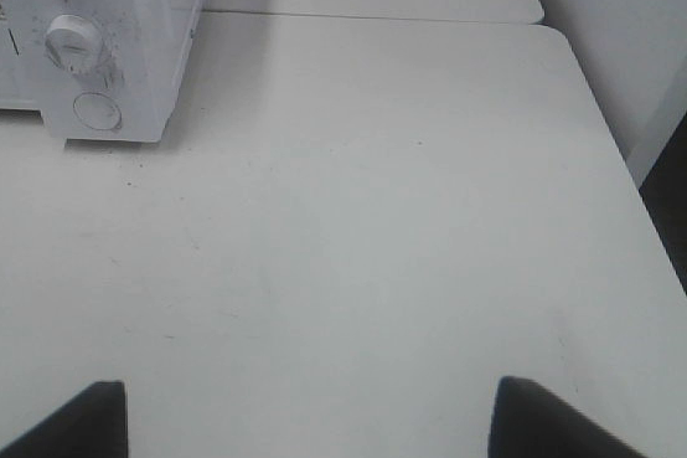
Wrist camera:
Relative to the hand, does the microwave at 91,57 fall on the left or right?
Left
What is the projected distance from the fingertips to the microwave at 91,57 along the approach direction?
36.1cm
In the end effector frame, what up/down move lines me up with the microwave at 91,57?
Up 5.0cm
